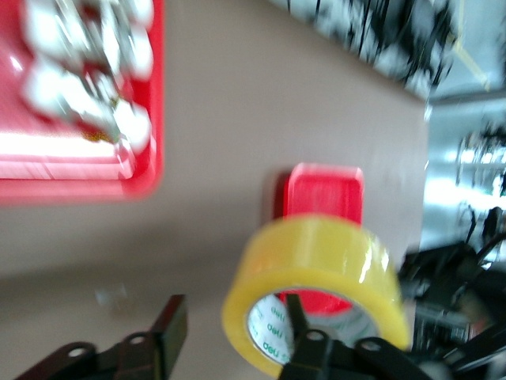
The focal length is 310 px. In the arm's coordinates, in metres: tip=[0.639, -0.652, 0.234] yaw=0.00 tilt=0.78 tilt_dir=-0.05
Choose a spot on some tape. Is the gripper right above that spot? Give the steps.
Tape: at (316, 253)
Spot straight below the gripper: (236, 309)
Offset right in the picture ≈ 0.025 m
Offset up in the picture ≈ 0.032 m
Picture right, in the arm's axes = (cos(yaw), sin(yaw)) = (cos(0.00), sin(0.00)) = (1.000, 0.000)
Picture up, in the arm's axes = (-sin(yaw), cos(yaw)) = (0.000, 1.000)
Move = offset right × picture right + offset up × picture up = 0.025 × (1.000, 0.000) + 0.032 × (0.000, 1.000) = (0.025, 0.032) m
Goal = tip + move = (0.639, -0.652) + (0.025, 0.032) = (0.664, -0.620) m
Distance to move = √(0.025² + 0.032²) = 0.041 m
Lined up (within 0.02 m)? 0.041 ≥ 0.02, so no
